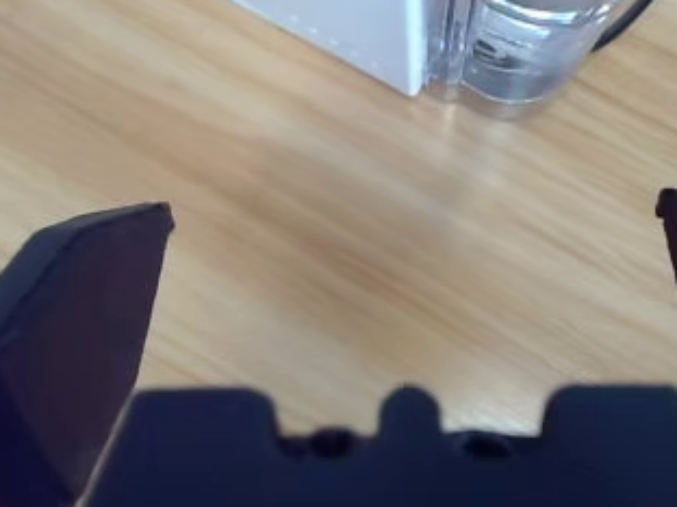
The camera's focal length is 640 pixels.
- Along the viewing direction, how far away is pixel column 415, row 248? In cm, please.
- Roughly 32.7 centimeters.
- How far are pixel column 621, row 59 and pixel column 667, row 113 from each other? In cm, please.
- Close to 3.8 centimeters.
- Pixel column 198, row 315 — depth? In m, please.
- Its depth is about 0.336 meters.
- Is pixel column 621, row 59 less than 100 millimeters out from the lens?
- No
